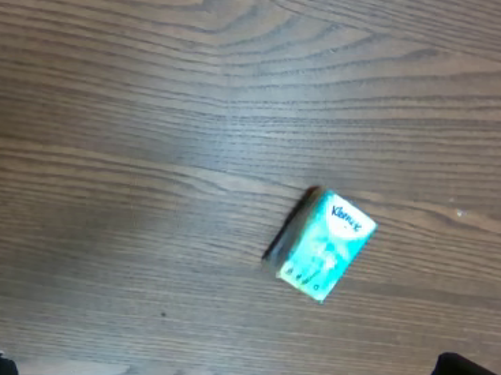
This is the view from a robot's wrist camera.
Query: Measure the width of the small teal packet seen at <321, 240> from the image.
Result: Roughly 5.5 centimetres
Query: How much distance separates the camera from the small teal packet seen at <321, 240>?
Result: Roughly 32.4 centimetres
